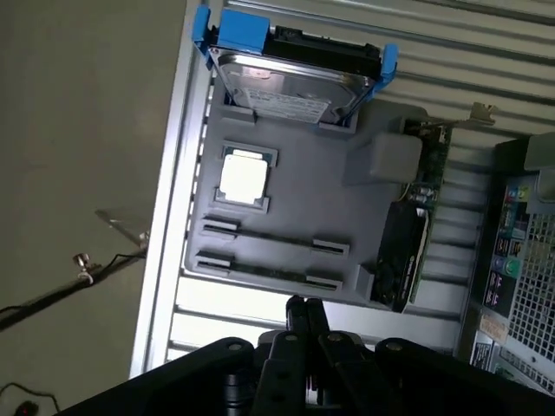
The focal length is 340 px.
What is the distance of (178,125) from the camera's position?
349 millimetres

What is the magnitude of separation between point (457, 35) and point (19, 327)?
158.4 centimetres

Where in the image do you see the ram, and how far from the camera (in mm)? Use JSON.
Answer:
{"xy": [261, 269], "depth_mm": 344}

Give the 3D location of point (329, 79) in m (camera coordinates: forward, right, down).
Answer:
(0.200, 0.031, -0.078)

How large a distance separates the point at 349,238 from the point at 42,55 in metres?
1.42

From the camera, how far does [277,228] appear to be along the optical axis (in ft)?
1.13

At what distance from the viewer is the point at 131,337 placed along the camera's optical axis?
1.24 m

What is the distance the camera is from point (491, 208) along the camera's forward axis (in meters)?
0.34

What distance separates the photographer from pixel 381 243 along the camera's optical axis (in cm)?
32.0

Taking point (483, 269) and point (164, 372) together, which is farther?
point (483, 269)

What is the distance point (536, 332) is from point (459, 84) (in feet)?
0.79

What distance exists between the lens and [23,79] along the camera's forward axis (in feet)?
4.07

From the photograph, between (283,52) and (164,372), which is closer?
(164,372)

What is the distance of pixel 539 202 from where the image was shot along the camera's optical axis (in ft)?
0.95

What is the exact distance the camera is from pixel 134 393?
0.08 m

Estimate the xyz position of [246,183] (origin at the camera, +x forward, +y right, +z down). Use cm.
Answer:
(33.0, -2.9, -2.8)

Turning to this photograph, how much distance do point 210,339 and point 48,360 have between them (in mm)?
1256

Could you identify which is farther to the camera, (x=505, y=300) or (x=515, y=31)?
(x=515, y=31)
